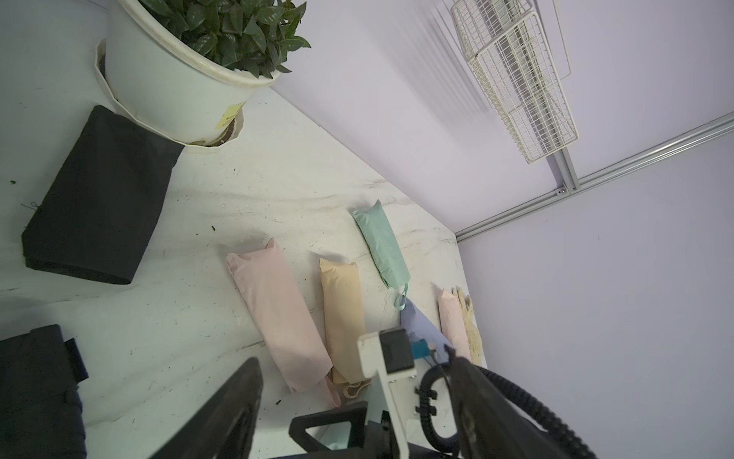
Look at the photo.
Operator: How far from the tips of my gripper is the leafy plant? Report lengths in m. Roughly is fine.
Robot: 0.28 metres
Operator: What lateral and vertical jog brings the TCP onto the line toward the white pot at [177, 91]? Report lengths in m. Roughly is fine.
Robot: left: 0.19 metres, then up: 0.08 metres
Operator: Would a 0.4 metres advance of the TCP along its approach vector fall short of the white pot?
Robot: no
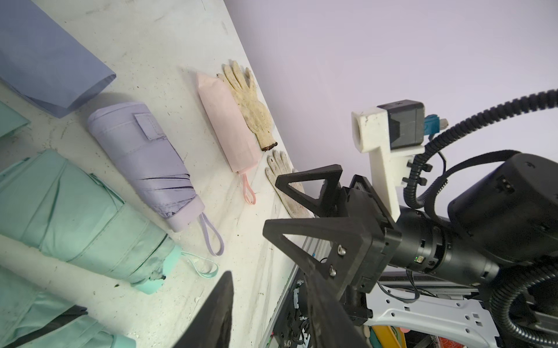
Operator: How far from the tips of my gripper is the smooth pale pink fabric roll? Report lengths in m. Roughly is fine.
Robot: 0.30 metres
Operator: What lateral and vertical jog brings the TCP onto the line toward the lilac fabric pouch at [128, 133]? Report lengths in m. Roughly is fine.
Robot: left: 0.16 metres, then up: 0.02 metres
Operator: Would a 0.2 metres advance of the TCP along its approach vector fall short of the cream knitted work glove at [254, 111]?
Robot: yes
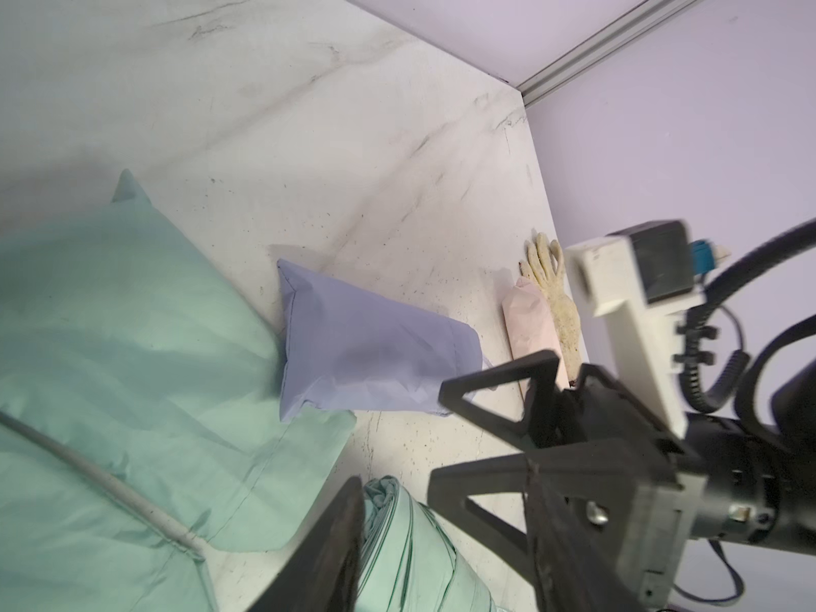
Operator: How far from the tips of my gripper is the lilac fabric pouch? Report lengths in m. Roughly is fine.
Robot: 0.15 metres
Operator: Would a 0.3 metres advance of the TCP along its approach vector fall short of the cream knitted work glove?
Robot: yes
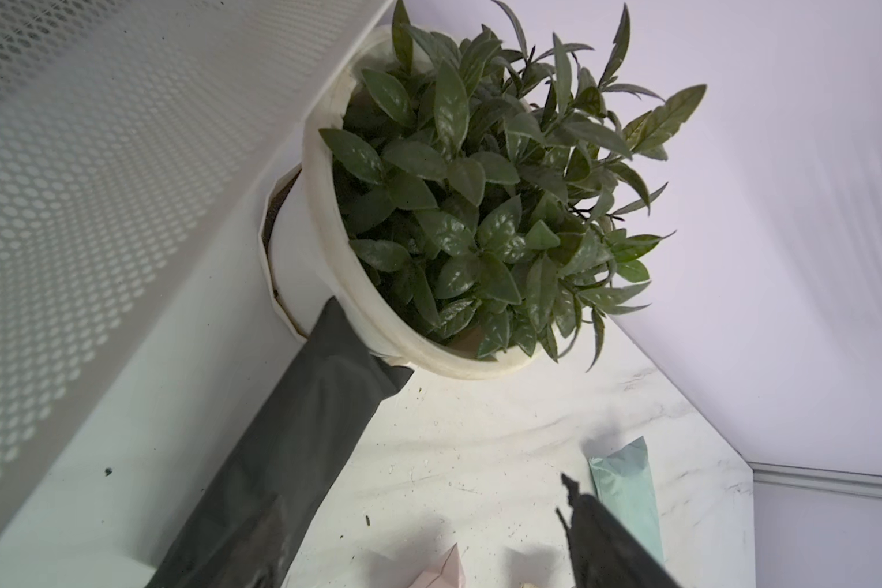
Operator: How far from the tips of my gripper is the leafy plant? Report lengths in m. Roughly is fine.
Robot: 0.10 metres
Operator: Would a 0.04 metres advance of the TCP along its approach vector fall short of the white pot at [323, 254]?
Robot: yes
